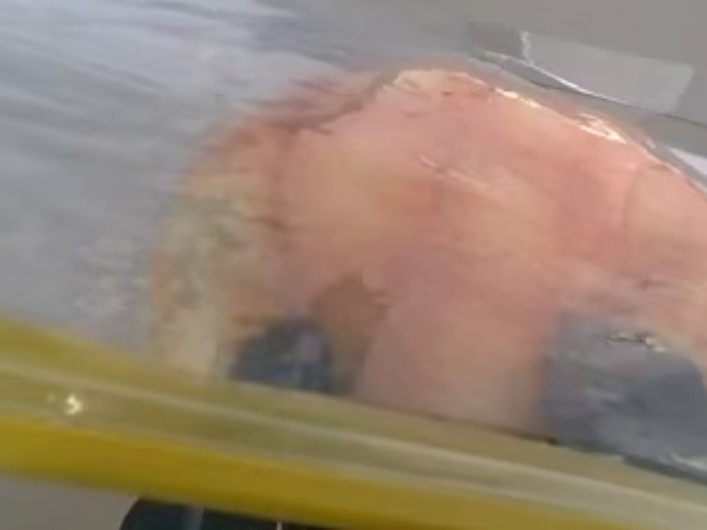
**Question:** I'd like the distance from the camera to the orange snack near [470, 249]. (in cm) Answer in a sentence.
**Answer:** The camera is 7.9 cm from the orange snack near [470, 249].

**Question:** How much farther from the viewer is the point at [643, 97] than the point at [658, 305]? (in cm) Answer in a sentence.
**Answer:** It's 16.6 cm deeper.

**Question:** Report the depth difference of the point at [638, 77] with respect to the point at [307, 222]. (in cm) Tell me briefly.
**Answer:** Just about 17.4 cm.

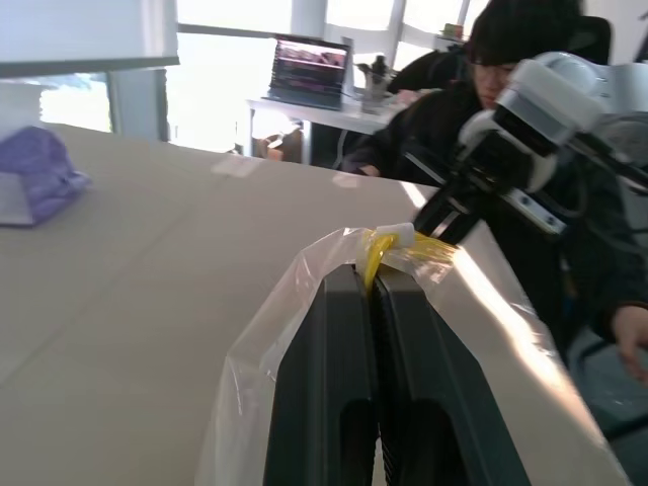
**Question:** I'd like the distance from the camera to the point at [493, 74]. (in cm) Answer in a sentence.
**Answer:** The camera is 82.4 cm from the point at [493, 74].

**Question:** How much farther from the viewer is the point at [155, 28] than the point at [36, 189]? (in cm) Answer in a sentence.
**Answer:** It's 75.0 cm deeper.

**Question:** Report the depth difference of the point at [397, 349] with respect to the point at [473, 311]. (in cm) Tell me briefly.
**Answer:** Just about -31.0 cm.

